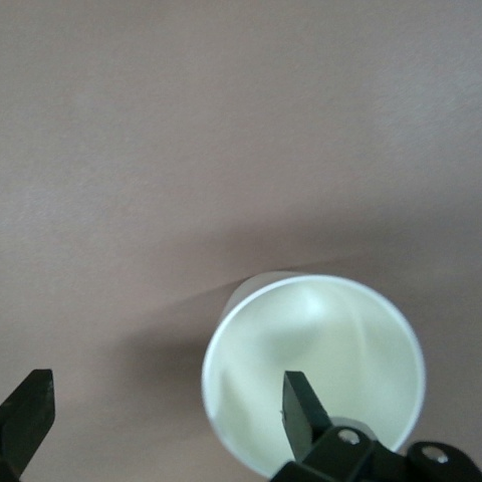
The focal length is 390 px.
Looking through the wrist camera, do I go up or down to face the cup @ 326,326 head-on? Return JSON.
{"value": "up"}
Tell me the sideways distance I'd have to cover to line up with the cup @ 326,326. [cm] Return JSON. Count right as positive.
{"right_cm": 8.4}
How much does the wrist need to advance for the fingertips to be even with the cup @ 326,326? [cm] Return JSON.
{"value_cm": 5.0}
